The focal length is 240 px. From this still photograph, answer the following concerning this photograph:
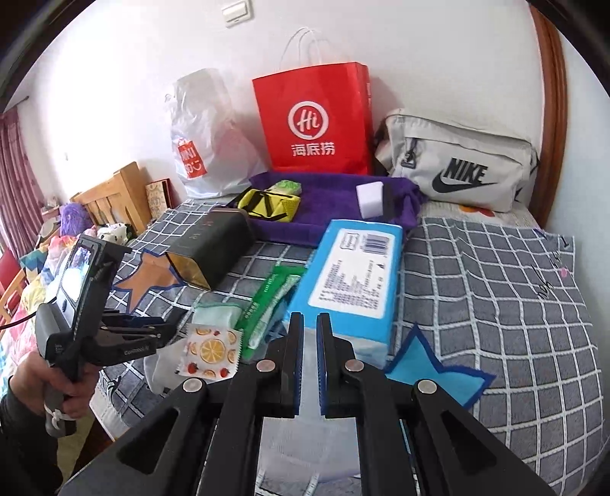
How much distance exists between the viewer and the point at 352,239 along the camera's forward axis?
0.838 ft

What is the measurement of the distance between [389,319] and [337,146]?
385mm

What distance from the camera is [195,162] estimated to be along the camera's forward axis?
1.533ft

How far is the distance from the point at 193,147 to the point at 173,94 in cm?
14.5

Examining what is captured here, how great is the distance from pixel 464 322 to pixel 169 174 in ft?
3.376

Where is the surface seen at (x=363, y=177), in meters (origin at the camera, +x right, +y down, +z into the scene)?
(0.110, -0.168, 0.449)

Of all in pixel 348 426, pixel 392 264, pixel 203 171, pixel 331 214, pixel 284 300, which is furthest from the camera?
pixel 203 171

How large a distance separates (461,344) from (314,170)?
440 mm

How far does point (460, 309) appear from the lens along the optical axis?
0.219 meters

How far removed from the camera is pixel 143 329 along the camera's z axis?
20.0cm

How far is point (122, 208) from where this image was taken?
2.979 ft

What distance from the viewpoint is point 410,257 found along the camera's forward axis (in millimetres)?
303

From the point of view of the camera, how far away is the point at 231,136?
46.1 cm

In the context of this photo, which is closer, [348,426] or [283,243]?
[348,426]

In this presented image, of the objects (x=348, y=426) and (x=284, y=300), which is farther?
(x=284, y=300)

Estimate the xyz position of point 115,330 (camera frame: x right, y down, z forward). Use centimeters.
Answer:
(-18.7, 6.8, 16.0)

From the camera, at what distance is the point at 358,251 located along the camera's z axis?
239mm
